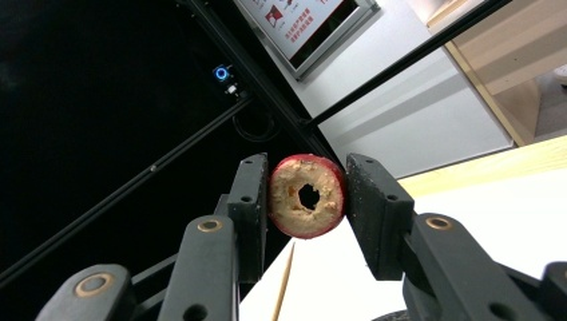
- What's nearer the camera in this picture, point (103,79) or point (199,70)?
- Point (103,79)
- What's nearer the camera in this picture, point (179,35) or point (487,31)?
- Point (487,31)
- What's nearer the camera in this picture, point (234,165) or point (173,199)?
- Point (173,199)
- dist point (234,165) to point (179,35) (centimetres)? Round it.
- 74 centimetres
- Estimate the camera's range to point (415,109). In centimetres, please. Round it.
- 147 centimetres
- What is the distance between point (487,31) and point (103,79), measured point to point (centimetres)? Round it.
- 163 centimetres
